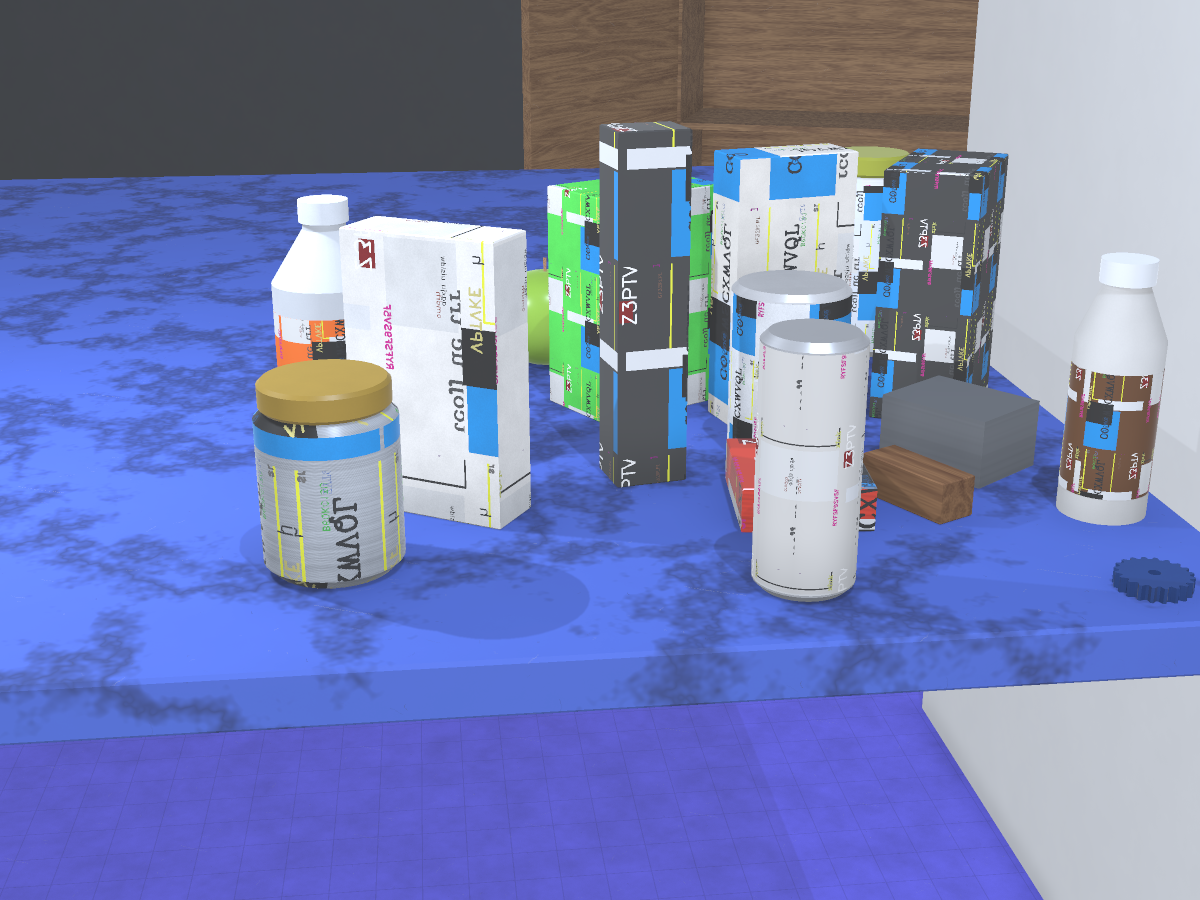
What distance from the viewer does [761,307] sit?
0.902m

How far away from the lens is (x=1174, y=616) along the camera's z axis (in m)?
0.738

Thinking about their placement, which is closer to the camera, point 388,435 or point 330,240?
point 388,435

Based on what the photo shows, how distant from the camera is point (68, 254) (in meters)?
1.515

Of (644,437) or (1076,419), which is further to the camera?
(644,437)

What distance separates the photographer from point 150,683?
2.229 feet

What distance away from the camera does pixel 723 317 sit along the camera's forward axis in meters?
0.996

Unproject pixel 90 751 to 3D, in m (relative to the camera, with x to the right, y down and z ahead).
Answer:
(-0.759, 0.449, 2.249)

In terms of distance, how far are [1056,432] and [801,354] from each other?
357 millimetres

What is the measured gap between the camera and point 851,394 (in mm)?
719

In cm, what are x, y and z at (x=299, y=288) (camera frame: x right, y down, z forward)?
(-17.7, -9.5, 88.9)

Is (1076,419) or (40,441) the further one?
(40,441)

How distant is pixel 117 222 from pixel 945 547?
115.6cm

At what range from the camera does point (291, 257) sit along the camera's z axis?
2.950 ft

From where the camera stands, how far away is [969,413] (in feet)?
2.959

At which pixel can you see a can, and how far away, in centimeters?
(809, 458), 72.4 centimeters

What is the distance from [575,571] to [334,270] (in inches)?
9.62

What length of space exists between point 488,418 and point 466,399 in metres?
0.016
